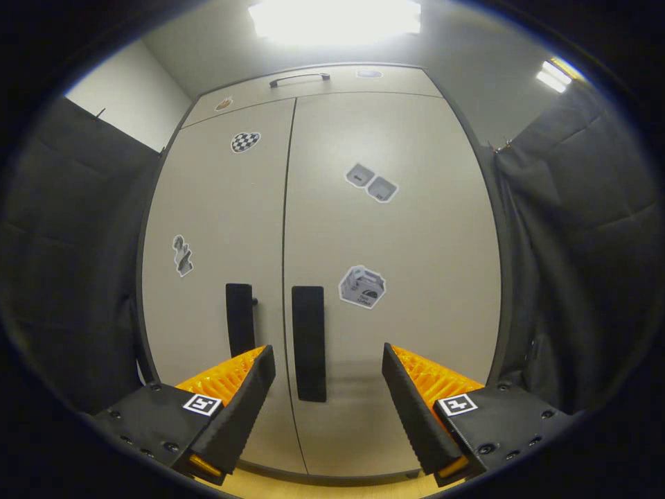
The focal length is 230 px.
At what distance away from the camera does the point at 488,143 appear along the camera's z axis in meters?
0.808

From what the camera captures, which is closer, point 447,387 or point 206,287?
point 447,387

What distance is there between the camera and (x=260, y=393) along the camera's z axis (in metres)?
0.099

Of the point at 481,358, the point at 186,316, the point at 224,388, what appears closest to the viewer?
the point at 224,388

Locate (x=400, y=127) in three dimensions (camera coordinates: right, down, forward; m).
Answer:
(0.095, -0.195, 0.263)

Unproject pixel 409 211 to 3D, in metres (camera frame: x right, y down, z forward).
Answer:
(0.084, -0.047, 0.234)

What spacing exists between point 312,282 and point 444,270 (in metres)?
0.143

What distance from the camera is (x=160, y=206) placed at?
297mm

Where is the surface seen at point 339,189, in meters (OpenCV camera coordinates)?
(0.008, -0.079, 0.251)

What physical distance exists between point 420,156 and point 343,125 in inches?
4.73

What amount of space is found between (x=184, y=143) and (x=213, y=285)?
330mm

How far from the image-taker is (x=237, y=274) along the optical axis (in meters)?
0.253

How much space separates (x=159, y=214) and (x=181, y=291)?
0.523ft

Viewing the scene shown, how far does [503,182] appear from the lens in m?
0.742

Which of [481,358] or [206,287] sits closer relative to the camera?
[481,358]

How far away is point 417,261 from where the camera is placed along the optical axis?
223 millimetres

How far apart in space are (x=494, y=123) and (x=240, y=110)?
1.157m

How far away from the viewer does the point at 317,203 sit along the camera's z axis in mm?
250

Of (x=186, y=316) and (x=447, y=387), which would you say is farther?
(x=186, y=316)

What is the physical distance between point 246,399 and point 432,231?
0.235m

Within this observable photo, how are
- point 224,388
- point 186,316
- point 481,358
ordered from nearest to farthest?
point 224,388, point 481,358, point 186,316

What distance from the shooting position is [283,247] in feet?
0.826

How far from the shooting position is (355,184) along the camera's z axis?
25.0 cm
